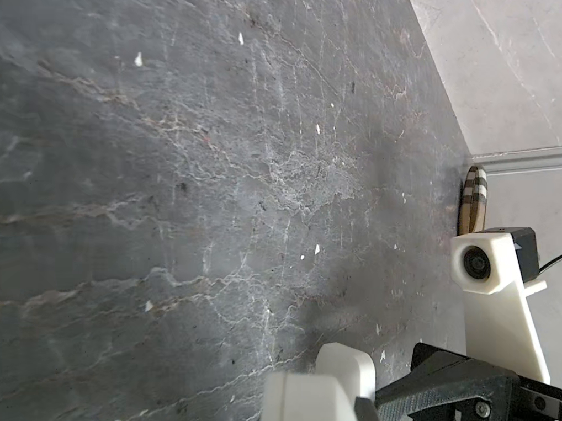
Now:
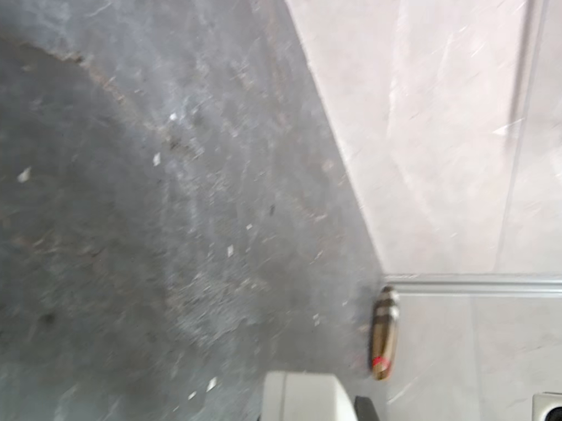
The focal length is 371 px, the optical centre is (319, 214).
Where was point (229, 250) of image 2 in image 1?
[318, 128]
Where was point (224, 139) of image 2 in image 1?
[299, 12]
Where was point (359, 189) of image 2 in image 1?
[439, 62]
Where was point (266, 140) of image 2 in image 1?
[339, 10]
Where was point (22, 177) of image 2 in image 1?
[138, 61]
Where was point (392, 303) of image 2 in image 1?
[480, 182]
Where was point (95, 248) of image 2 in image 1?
[206, 126]
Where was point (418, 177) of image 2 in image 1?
[510, 35]
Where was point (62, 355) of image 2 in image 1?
[198, 217]
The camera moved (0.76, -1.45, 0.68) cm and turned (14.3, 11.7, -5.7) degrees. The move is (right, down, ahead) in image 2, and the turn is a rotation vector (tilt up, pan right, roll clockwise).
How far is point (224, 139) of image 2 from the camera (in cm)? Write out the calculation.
In image 1: (299, 12)
Lens distortion: small, but non-square pixels can throw off triangulation
Depth ≈ 22.5 cm
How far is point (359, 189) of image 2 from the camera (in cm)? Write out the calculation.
In image 1: (439, 62)
Lens distortion: small, but non-square pixels can throw off triangulation
Depth ≈ 60.6 cm
